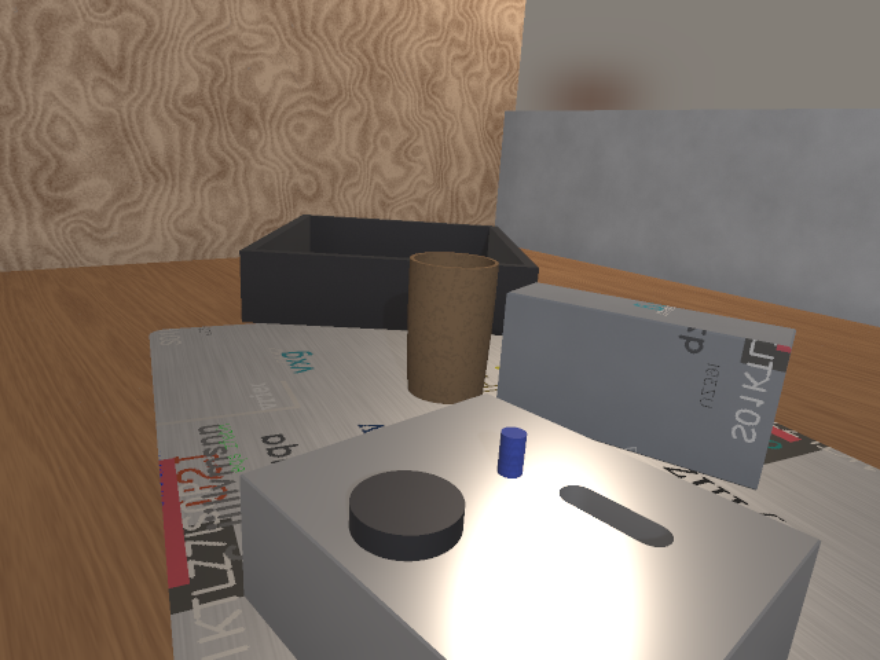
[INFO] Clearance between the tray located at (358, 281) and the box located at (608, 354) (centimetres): 10.0
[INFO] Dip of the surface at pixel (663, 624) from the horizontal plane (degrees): 0
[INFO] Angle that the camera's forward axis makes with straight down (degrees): 73
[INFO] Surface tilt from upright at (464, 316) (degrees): 1
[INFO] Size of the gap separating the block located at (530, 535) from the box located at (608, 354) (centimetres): 6.5
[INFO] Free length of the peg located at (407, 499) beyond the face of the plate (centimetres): 0.6
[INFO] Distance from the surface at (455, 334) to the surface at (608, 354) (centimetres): 7.1
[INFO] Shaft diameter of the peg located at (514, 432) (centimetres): 0.7
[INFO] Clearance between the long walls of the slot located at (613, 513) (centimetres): 1.0
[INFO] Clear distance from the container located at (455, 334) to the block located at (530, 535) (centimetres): 7.3
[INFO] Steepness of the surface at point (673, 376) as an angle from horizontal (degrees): 90
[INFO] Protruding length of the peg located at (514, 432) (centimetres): 1.2
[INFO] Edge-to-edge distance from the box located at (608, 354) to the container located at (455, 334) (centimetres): 1.2
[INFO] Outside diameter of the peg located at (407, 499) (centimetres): 2.6
